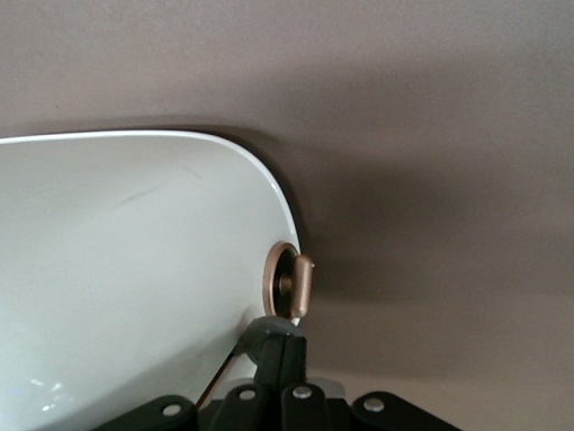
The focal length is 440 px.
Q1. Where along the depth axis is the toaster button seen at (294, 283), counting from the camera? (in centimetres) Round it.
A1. 20 cm.

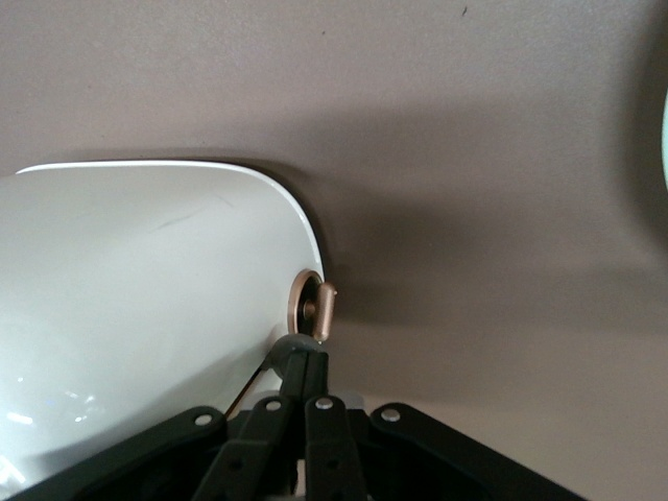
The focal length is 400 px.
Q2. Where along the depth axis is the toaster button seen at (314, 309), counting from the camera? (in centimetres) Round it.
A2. 20 cm.

